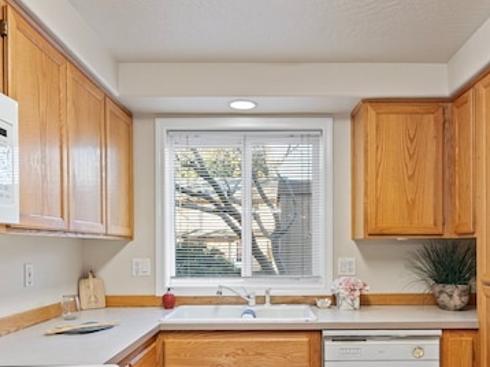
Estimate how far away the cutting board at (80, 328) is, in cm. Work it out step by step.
Opposite edges: (44, 333), (116, 324)
True size ≈ 32.2 cm
Size in pixels = √((116 − 44)² + (333 − 324)²) = 73 px
Focal length ≈ 480 px
Distance = focal length × true size / size in pixels = 480 × 32.2 / 73 = 211.7 cm
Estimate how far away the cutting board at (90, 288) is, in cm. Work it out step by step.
Opposite edges: (91, 271), (91, 309)
True size ≈ 23.6 cm
Size in pixels = 309 − 271 = 38 px
Distance = focal length × true size / size in pixels = 480 × 23.6 / 38 = 298.1 cm
